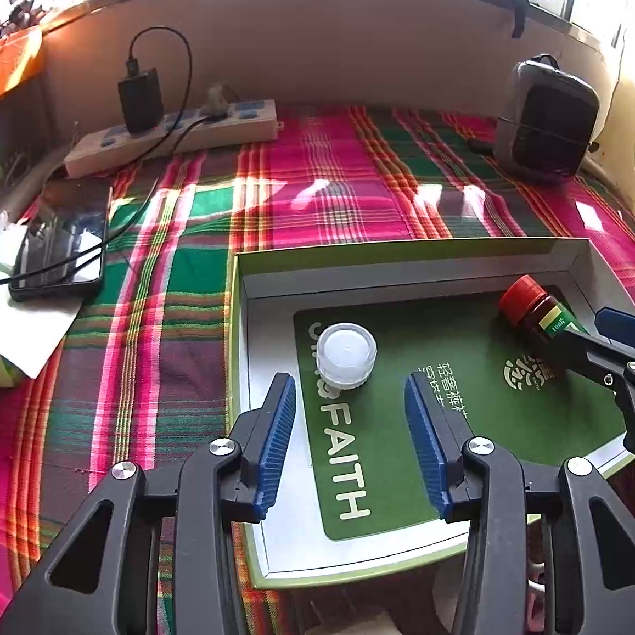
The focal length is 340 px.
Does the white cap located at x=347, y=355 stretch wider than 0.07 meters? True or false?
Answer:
False
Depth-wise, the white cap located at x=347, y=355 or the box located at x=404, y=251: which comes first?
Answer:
The white cap
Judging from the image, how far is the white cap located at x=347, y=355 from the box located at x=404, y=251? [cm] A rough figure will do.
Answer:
7 centimeters
